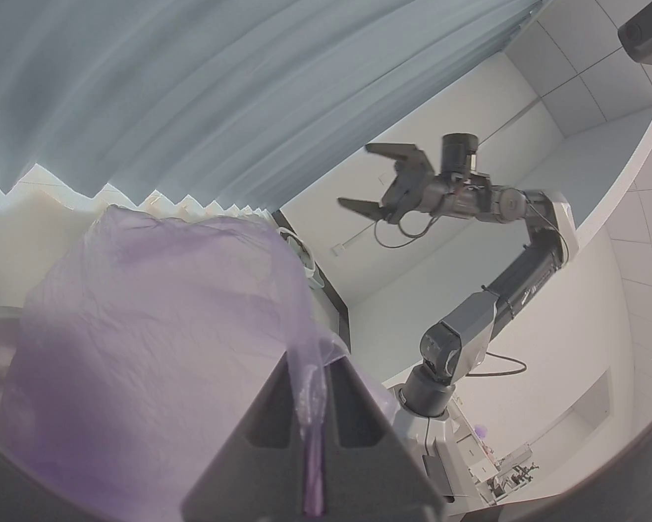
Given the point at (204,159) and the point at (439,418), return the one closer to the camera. point at (439,418)
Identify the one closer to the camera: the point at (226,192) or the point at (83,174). point at (83,174)
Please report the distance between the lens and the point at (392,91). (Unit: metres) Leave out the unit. 1.134
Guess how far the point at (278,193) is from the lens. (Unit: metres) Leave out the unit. 1.616
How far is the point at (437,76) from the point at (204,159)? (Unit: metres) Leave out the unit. 1.529
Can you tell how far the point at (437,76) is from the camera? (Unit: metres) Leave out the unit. 1.316
